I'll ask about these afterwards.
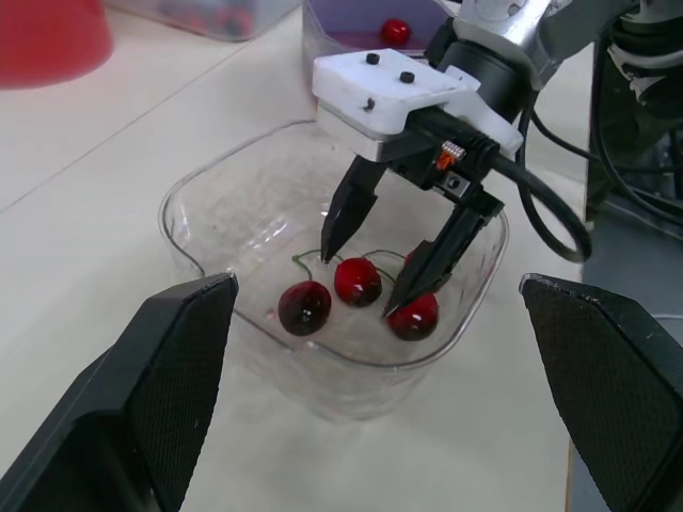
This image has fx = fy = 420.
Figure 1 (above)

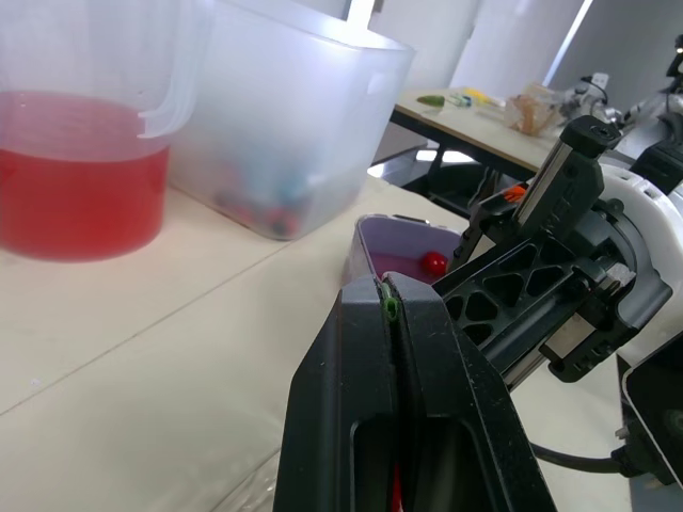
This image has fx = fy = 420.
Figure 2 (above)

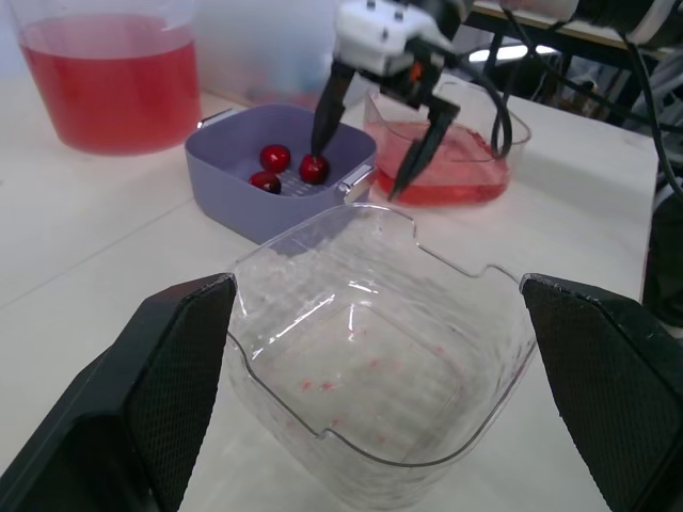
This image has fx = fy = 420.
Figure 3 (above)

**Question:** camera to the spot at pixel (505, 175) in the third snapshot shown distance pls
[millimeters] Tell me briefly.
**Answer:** 419 mm.

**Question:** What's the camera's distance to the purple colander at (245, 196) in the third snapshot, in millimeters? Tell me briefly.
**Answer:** 330 mm from the camera.

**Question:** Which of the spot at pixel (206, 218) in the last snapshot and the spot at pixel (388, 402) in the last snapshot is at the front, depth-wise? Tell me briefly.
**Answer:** Should be the spot at pixel (388, 402) in the last snapshot.

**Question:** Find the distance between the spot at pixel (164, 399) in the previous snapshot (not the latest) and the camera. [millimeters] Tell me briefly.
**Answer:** Approximately 288 mm.

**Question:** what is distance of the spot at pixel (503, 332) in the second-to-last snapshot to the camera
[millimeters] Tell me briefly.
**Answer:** That's 104 mm.

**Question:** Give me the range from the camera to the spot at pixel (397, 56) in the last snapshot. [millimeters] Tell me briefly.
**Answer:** 246 mm or so.

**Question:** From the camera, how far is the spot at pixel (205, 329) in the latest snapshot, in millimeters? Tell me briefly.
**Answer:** The spot at pixel (205, 329) in the latest snapshot sits about 78 mm away.

